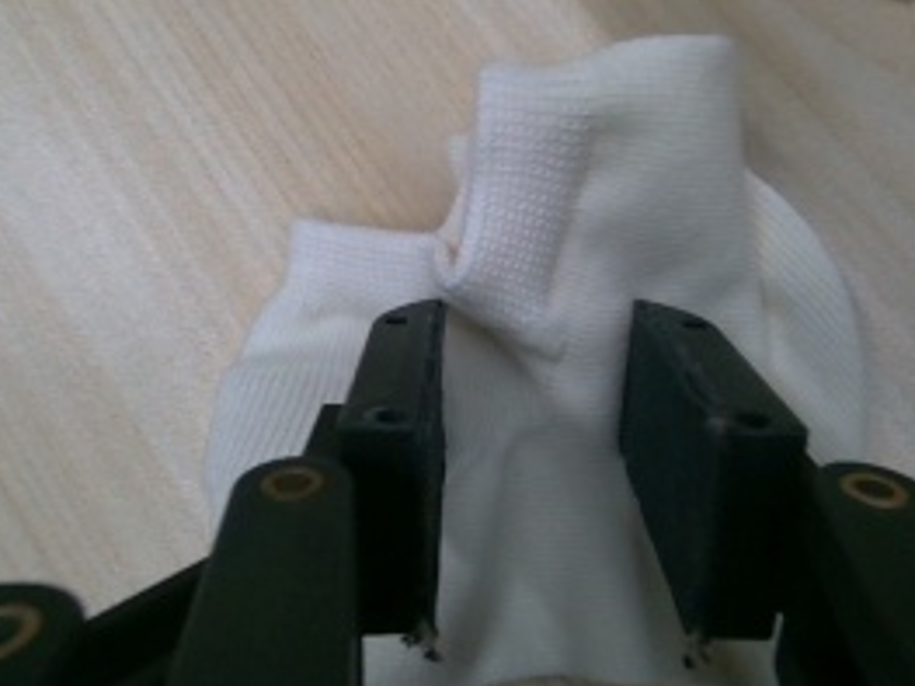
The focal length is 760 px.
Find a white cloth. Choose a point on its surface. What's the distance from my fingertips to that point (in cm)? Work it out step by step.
Where the fingertips would meet: pixel (521, 350), depth ≈ 11.2 cm
White cloth: pixel (614, 210), depth ≈ 10.0 cm
Ahead = object depth - fingertip depth = 10.0 - 11.2 = -1.2 cm
Right of the fingertips ≈ 1.1 cm
Down from the fingertips ≈ -1.9 cm
Distance = √(ahead² + right² + down²) = √((-1.2)² + 1.1² + (-1.9)²) = 2.5 cm
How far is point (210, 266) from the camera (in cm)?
11.9
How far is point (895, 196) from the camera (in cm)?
11.5
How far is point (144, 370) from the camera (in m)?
0.119
